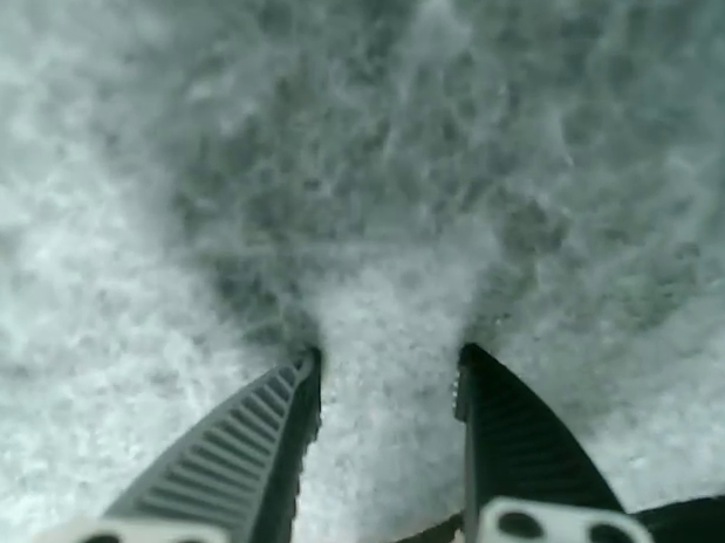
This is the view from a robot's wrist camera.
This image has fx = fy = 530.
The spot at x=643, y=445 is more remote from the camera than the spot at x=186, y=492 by 9.1 cm.
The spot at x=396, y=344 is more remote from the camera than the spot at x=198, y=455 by 3.8 cm.
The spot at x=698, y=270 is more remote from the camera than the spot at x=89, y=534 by 5.7 cm.
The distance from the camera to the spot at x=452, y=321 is 12.7 cm.
